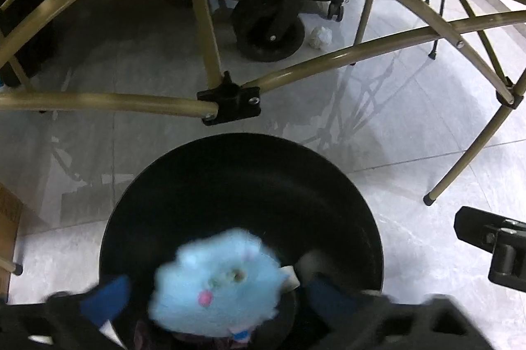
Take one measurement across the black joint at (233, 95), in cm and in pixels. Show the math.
True span ~ 4.1 cm
Opposite edges: (207, 101), (259, 90)
Apparent span = sqrt((259 - 207)**2 + (101 - 90)**2) = 53 px
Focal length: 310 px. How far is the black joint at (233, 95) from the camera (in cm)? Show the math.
Depth = focal length * true span / apparent span = 310 * 4.1 / 53 = 24.0 cm
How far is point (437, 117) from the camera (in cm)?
62.7
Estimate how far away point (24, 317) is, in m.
0.077
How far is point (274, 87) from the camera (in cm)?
23.1
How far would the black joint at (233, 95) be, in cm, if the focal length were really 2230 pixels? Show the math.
Depth = focal length * true span / apparent span = 2230 * 4.1 / 53 = 172.5 cm
